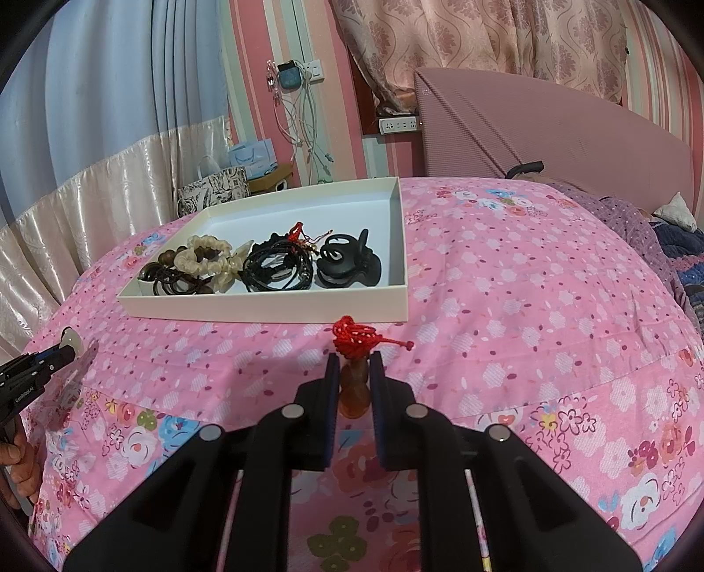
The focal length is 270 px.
Can the camera see the tray right now?
yes

What's the difference between how far the spot at pixel [180, 206] is and how far the spot at pixel [382, 204] is from the camera?
0.345 metres

which one closer to camera, the spot at pixel [412, 58] or the spot at pixel [577, 362]?
the spot at pixel [577, 362]

Find a red knot. Give the pixel, then the depth in meters.
[355, 339], 0.125 metres

